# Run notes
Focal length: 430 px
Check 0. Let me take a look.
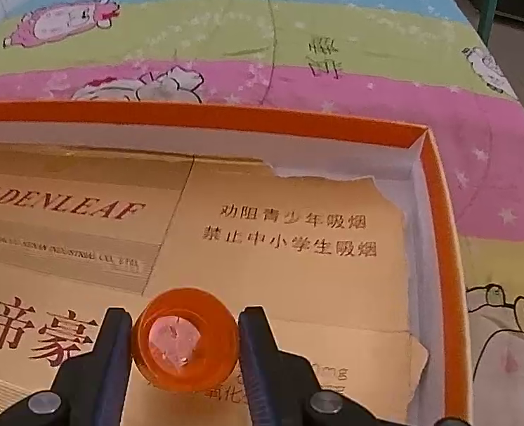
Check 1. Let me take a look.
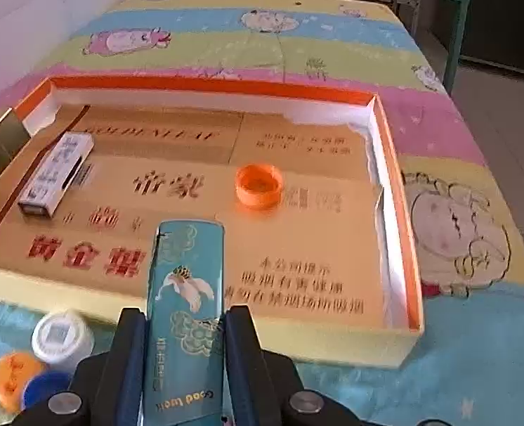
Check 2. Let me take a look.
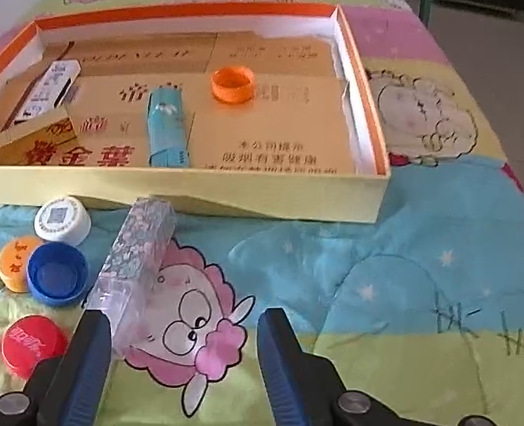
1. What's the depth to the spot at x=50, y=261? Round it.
Around 19 centimetres
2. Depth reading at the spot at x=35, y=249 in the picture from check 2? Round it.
Around 20 centimetres
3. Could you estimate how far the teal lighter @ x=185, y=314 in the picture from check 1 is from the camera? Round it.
Around 12 centimetres
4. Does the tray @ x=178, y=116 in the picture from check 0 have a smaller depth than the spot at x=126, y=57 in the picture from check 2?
Yep
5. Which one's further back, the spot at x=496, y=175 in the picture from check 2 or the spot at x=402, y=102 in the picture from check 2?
The spot at x=402, y=102 in the picture from check 2
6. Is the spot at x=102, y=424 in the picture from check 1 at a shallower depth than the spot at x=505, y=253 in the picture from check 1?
Yep
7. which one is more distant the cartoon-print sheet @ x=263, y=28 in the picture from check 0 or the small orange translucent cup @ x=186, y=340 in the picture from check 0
The cartoon-print sheet
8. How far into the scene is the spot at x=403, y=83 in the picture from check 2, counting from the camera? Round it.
Around 33 centimetres
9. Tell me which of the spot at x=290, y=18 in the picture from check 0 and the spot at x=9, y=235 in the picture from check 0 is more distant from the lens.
The spot at x=290, y=18 in the picture from check 0
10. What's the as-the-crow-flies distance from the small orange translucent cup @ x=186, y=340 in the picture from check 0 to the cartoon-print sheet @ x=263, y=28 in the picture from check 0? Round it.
Around 28 centimetres
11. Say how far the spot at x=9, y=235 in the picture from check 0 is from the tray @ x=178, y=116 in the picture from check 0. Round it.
Around 10 centimetres
